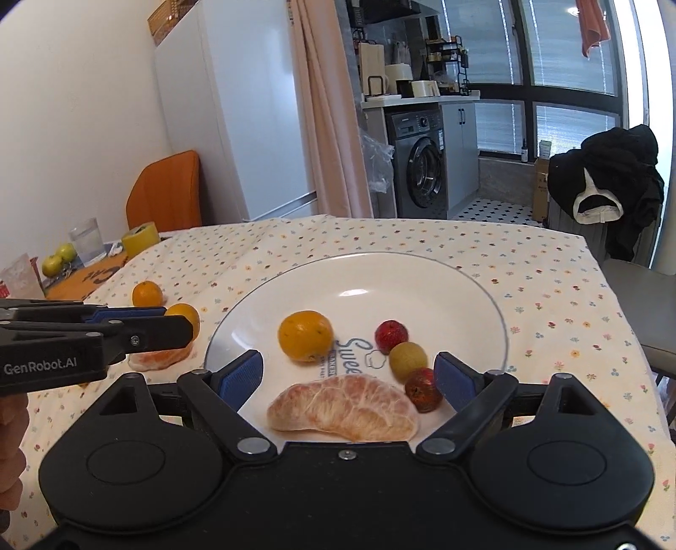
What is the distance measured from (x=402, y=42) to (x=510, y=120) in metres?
1.138

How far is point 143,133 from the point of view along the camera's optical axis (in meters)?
1.070

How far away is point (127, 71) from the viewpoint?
0.896 metres

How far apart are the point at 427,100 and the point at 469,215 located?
0.938m

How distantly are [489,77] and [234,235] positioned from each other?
2594 mm

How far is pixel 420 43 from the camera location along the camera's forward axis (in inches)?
82.28

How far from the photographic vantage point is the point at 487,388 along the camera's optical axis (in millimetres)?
80

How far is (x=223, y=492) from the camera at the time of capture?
42 mm

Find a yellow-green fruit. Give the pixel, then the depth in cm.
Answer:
[408,360], 19.1 cm

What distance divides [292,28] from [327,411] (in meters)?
1.289

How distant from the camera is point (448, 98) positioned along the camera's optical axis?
1811mm

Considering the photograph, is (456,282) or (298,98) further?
(298,98)

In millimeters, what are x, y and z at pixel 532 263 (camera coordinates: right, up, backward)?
(202, 17, -302)

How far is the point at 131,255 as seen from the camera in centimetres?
51.1

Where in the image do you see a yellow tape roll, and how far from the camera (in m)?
[142,239], 0.507 m

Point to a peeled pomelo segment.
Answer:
[344,408]

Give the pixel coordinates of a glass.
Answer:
(87,241)

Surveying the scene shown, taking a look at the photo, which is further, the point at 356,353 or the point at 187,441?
the point at 356,353

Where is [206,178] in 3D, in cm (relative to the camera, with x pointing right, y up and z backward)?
(-53.3, 38.2, -107.1)

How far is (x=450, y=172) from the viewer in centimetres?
203.2
